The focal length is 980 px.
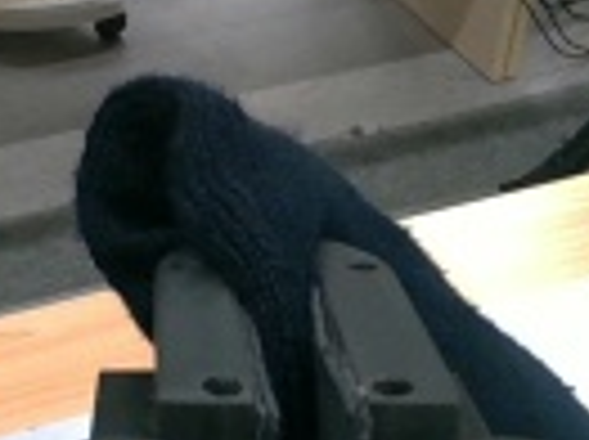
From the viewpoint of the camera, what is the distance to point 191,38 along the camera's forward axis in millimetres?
1968

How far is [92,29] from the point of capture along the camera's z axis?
78.24 inches

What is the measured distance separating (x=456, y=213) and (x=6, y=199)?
111.2cm

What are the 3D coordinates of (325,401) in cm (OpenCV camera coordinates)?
(0.3, 1.7, 8.9)

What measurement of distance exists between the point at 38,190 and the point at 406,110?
26.17 inches

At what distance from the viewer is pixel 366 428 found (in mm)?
79

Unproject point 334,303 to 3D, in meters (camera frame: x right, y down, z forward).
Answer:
(0.004, 0.008, 0.097)

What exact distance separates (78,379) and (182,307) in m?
0.395

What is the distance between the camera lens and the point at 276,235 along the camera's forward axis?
10.6 cm

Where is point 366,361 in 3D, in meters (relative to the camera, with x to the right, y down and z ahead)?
(0.006, 0.012, 0.085)

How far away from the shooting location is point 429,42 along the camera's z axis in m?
1.969

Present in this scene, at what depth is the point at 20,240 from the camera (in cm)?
146.9

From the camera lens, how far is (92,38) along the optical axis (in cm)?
196.2

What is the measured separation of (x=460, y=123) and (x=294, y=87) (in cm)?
30.8

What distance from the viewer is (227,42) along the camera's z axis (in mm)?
1958

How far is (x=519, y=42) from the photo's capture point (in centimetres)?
182.7
